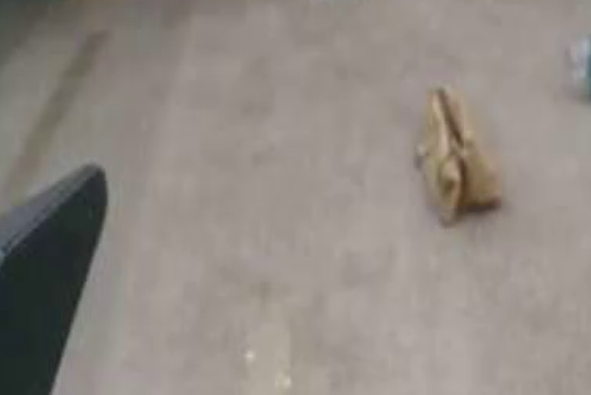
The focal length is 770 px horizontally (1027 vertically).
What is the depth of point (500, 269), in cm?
77.4
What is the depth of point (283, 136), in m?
1.024
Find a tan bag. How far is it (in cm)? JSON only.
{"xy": [462, 181], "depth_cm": 83.6}
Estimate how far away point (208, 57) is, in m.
1.250
